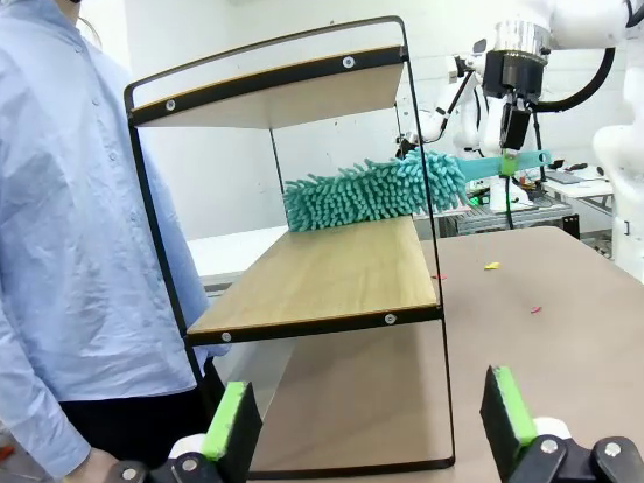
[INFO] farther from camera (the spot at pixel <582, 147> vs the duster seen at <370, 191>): The spot at pixel <582, 147>
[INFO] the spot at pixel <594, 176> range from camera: 2.076 meters
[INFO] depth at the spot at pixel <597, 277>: 0.643 meters
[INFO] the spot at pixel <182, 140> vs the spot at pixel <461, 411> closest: The spot at pixel <461, 411>
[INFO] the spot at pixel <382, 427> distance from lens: 0.404 meters
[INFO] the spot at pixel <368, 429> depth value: 0.405 meters
